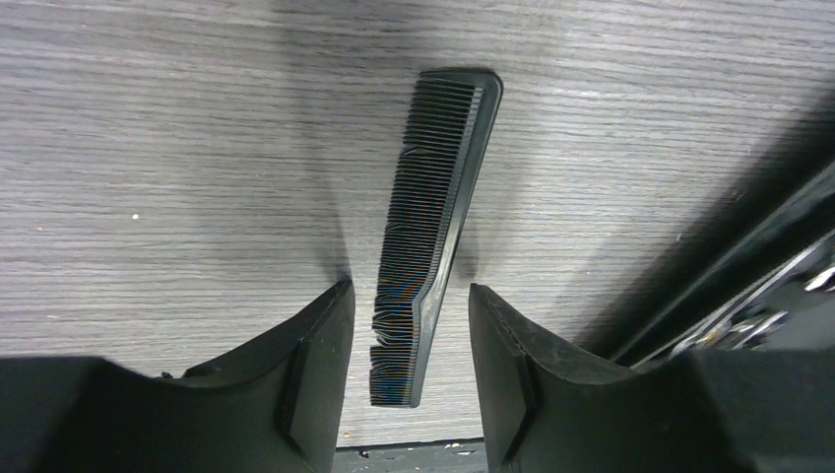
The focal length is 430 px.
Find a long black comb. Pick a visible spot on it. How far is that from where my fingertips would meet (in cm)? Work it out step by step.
Where the fingertips would meet: pixel (408, 290), depth ≈ 14.9 cm
Long black comb: pixel (456, 98), depth ≈ 10.3 cm
Forward = object depth - fingertip depth = 10.3 - 14.9 = -4.6 cm
Right of the fingertips ≈ 1.3 cm
Down from the fingertips ≈ -5.2 cm
Total distance = sqrt(forward^2 + right^2 + down^2) = sqrt((-4.6)^2 + 1.3^2 + (-5.2)^2) = 7.1 cm
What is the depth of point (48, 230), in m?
0.12
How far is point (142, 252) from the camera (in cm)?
12.7
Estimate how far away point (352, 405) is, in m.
0.21
